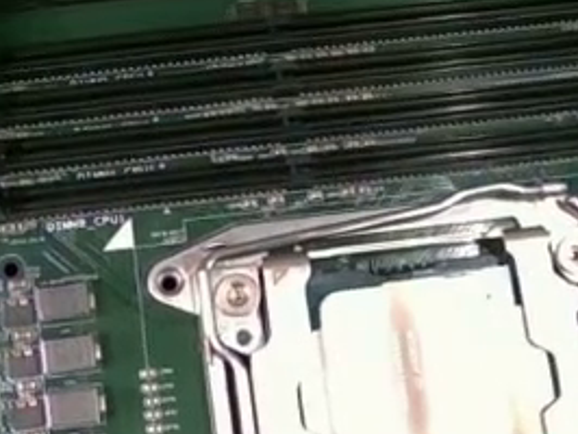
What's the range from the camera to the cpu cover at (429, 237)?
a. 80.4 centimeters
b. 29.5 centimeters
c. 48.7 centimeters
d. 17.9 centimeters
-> d
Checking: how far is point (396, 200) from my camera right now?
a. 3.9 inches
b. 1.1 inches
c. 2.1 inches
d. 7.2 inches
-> d
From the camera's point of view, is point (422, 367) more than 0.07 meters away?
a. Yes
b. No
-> a
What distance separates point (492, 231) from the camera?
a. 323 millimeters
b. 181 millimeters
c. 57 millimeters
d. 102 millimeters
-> b
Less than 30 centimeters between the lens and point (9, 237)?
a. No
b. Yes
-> b
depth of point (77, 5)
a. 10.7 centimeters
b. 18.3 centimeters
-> b
